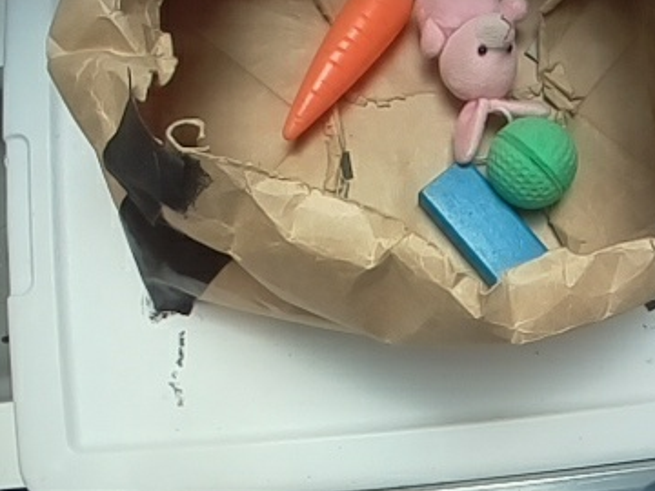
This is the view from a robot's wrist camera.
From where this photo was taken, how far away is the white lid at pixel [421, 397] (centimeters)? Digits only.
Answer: 27.2
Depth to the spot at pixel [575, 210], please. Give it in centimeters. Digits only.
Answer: 28.1
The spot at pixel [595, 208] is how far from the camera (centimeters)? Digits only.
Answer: 28.0
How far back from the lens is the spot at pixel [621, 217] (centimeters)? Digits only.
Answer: 27.7
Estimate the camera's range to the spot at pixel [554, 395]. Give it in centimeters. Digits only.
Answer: 26.6
